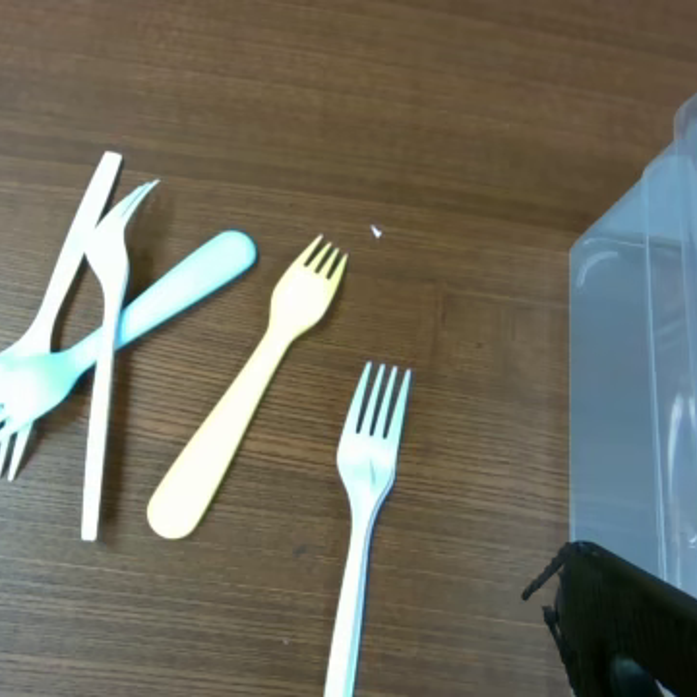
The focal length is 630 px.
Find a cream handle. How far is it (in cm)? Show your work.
Position in the image: (186, 490)
Opposite edges: (158, 533), (289, 337)
Apparent size = √((289 - 158)² + (533 - 337)²) = 236 px
Real size ≈ 10.5 cm
Depth = focal length × real size / apparent size = 630 × 10.5 / 236 = 28.0 cm
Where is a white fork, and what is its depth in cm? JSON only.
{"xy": [370, 438], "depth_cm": 28.2}
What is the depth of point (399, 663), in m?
0.26
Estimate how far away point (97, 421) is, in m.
0.27
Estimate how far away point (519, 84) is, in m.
0.36
